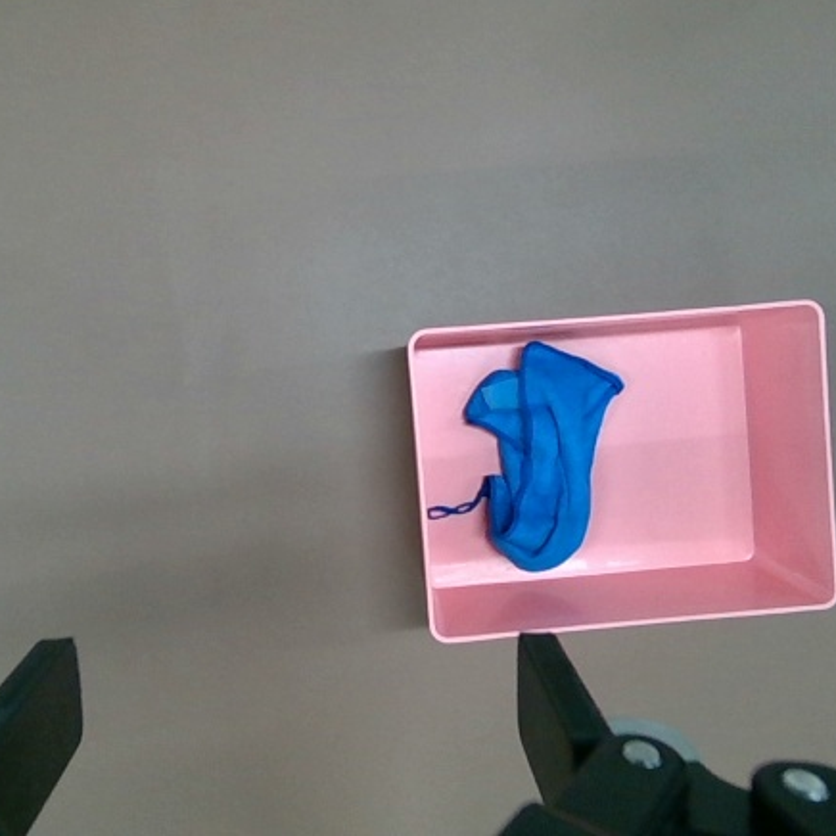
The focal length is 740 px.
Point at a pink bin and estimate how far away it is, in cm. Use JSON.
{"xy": [775, 474], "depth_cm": 63.1}
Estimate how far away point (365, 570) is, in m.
0.665
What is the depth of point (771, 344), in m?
0.621
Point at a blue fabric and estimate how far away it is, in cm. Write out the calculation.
Location: (547, 453)
Edges: (499, 551), (564, 351)
Span in pixels = √((564 - 499)² + (551 - 351)²) = 210 px
Physical span ≈ 18.1 cm
Depth = focal length × physical span / span in pixels = 740 × 18.1 / 210 = 63.8 cm
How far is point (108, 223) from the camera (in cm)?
65.2
